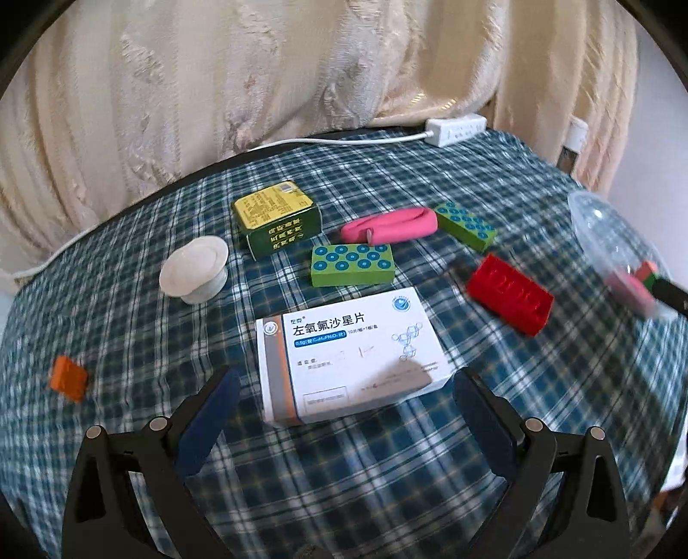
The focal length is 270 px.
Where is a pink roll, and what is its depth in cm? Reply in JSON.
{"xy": [389, 228], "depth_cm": 19.4}
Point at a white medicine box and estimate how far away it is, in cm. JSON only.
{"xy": [348, 357], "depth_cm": 13.8}
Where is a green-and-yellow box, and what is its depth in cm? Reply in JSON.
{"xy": [277, 217], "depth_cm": 20.4}
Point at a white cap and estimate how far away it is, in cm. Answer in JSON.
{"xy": [194, 269], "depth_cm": 18.9}
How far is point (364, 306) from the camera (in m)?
0.158
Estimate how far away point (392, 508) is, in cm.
10.1
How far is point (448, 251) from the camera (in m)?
0.215
